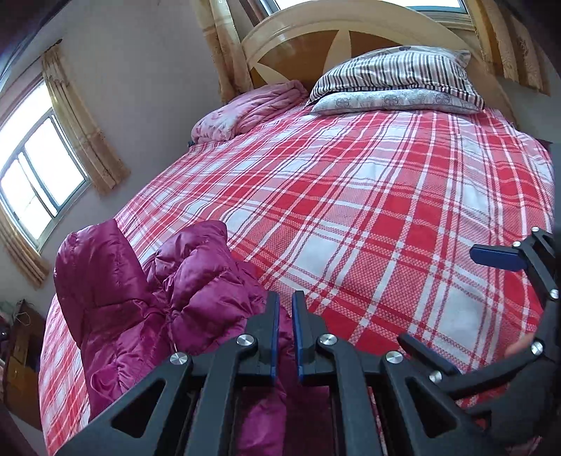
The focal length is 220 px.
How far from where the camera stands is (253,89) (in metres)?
1.044

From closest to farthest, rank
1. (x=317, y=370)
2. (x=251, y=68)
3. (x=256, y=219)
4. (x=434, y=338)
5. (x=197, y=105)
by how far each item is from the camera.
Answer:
1. (x=317, y=370)
2. (x=434, y=338)
3. (x=256, y=219)
4. (x=251, y=68)
5. (x=197, y=105)

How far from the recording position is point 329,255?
0.228 meters

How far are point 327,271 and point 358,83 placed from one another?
2.073ft

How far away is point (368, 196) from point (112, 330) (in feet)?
1.049

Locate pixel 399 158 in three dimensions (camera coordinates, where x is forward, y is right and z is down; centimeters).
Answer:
(30.0, 19.2, -13.8)

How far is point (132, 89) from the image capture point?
1.271 m

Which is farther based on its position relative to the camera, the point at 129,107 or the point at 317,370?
the point at 129,107

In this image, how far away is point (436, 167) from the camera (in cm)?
25.1

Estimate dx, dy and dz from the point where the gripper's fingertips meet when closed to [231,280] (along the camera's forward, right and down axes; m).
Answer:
(0.017, -0.036, -0.008)

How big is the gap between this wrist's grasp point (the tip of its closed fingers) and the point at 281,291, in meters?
0.091

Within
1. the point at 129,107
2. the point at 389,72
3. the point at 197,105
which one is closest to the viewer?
the point at 389,72

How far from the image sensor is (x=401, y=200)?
9.29 inches

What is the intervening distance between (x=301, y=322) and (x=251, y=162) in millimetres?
508

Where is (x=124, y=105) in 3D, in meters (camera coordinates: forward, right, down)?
(1.298, -1.478, -1.275)

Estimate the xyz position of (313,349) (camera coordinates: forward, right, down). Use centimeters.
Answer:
(7.2, 1.1, 4.0)

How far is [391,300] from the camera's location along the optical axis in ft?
0.540

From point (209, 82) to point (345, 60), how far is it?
1729 millimetres

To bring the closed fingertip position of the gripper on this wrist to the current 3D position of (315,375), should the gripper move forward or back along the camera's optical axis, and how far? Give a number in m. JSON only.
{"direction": "back", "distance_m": 0.068}

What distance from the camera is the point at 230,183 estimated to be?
0.482 metres

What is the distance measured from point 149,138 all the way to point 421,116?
2126mm

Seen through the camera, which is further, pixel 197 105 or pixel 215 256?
pixel 197 105

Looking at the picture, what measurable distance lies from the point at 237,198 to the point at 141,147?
6.177 feet

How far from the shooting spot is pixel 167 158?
1782 mm

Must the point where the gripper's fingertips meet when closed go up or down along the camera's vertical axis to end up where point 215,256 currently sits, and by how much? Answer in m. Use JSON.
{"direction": "up", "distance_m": 0.023}

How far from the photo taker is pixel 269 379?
6.2 cm

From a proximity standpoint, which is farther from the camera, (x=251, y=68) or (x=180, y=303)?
(x=251, y=68)
